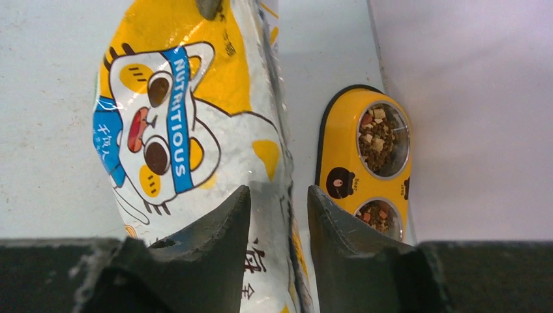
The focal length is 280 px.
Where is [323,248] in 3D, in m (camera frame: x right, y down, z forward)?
(0.017, 0.035, 0.108)

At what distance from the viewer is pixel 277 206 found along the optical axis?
15.3 cm

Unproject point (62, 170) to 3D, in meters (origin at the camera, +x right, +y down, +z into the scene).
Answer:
(-0.239, 0.015, 0.307)

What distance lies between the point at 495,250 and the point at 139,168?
205mm

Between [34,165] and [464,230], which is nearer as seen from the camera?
[34,165]

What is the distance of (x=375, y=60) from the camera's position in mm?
552

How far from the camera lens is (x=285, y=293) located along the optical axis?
0.528 ft

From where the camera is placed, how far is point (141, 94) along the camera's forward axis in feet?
0.659

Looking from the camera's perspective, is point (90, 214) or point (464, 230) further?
point (464, 230)

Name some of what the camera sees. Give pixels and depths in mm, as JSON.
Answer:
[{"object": "feeder", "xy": [342, 140], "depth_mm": 464}]

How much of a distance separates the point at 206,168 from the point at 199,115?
3.3 cm

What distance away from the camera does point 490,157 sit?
0.460 meters

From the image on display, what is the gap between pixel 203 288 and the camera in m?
0.070

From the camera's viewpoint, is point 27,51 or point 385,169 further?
point 385,169

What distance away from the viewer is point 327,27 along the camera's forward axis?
19.44 inches

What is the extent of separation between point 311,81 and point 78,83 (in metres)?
0.327

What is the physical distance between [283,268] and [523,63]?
1.518 ft

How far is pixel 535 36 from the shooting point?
1.240 ft
